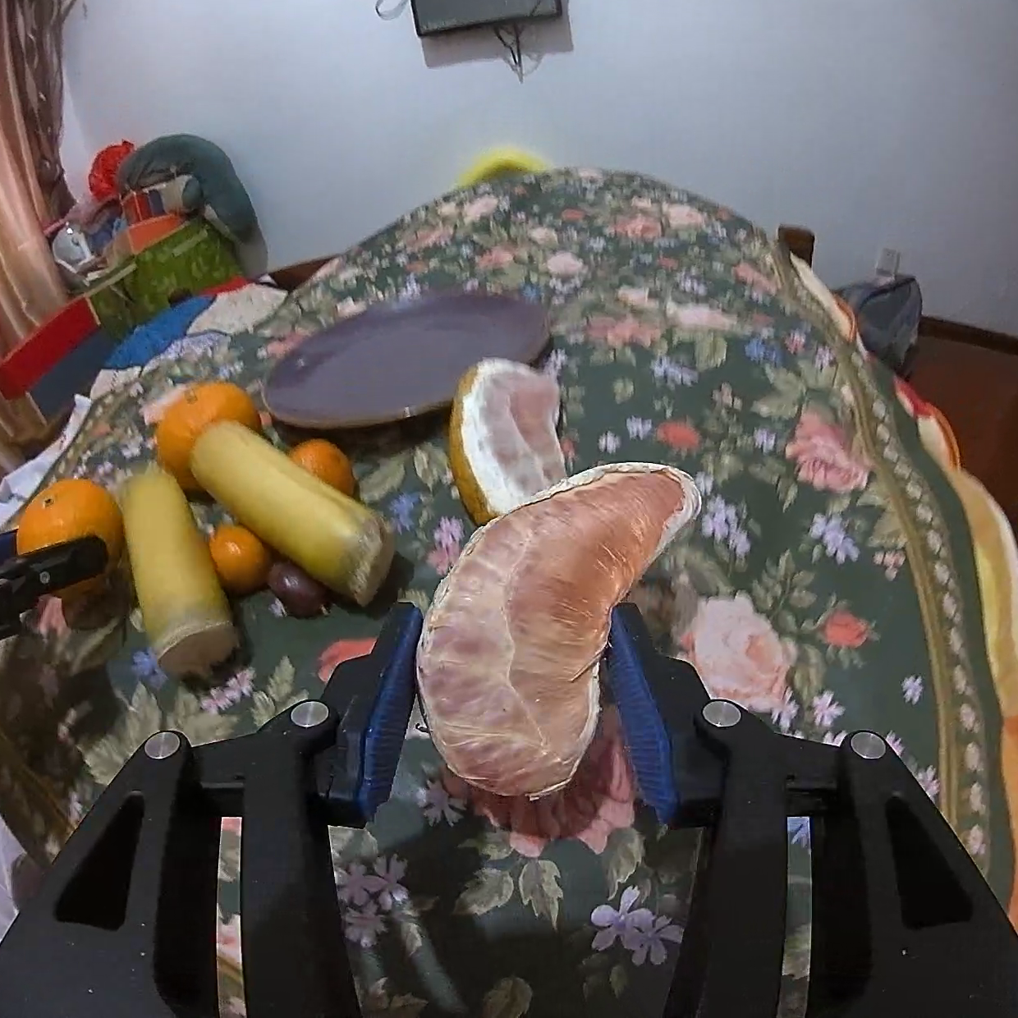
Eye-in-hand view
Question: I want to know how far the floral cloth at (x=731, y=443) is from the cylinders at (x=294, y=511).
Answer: 21.0 centimetres

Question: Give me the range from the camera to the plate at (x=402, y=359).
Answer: 33.9 centimetres

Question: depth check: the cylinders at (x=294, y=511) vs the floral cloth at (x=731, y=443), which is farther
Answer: the floral cloth

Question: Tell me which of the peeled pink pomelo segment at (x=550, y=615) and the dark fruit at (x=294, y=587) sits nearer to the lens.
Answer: the peeled pink pomelo segment

